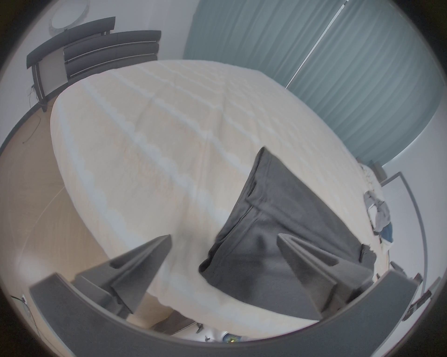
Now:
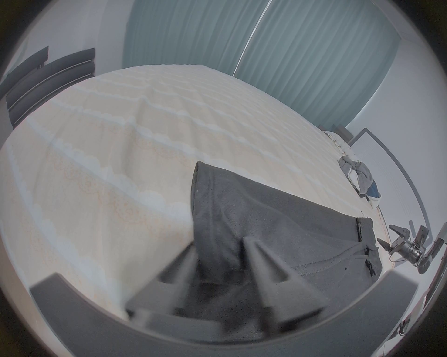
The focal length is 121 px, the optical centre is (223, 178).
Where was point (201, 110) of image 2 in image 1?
[262, 115]
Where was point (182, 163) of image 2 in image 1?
[251, 145]
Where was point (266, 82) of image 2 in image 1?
[315, 101]
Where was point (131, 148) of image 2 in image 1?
[220, 125]
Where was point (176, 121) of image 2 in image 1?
[247, 118]
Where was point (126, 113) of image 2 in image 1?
[212, 100]
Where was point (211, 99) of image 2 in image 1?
[269, 108]
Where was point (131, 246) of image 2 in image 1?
[219, 177]
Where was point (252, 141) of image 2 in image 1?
[294, 148]
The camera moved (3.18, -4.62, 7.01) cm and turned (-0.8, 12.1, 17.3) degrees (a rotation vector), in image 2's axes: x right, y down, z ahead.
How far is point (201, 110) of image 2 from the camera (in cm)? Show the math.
Same point in image 1: (262, 115)
Lens distortion: too large to triangulate
Depth by eye ≈ 22.0 cm
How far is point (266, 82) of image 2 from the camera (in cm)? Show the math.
Same point in image 1: (315, 101)
Lens distortion: too large to triangulate
Depth by eye ≈ 110.6 cm
